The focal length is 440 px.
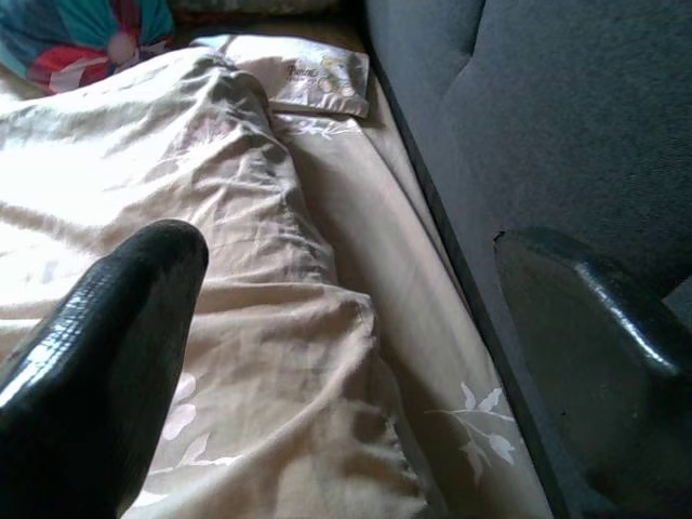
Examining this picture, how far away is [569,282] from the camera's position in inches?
2.87

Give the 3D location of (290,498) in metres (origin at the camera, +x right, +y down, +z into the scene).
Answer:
(-0.026, 0.107, 0.188)

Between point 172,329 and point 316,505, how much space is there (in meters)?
0.145

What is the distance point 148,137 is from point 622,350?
42.2cm

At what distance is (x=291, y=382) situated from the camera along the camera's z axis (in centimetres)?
22.8

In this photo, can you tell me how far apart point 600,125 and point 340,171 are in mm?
356

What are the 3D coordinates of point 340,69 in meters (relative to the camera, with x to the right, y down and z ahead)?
(-0.015, -0.268, 0.649)

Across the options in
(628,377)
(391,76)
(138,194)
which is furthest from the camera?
(391,76)

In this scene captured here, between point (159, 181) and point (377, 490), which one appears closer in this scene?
point (377, 490)

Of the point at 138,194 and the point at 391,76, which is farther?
the point at 391,76

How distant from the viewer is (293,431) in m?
0.203

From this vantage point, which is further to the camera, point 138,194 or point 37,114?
point 37,114

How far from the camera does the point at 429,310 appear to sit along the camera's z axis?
42.6 cm

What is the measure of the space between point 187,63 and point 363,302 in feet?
1.125

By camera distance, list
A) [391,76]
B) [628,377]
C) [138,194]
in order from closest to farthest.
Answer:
[628,377] < [138,194] < [391,76]

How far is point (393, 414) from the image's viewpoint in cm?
24.1

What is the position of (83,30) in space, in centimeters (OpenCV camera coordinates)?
(-33.1, -27.3, 54.2)

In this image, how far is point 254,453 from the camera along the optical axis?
19.7 cm

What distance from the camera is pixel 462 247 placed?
0.434 meters

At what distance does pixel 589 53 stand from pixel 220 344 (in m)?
0.247

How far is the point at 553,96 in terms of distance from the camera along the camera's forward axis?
0.258m

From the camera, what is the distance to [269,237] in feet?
1.024

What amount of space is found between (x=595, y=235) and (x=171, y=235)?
8.81 inches
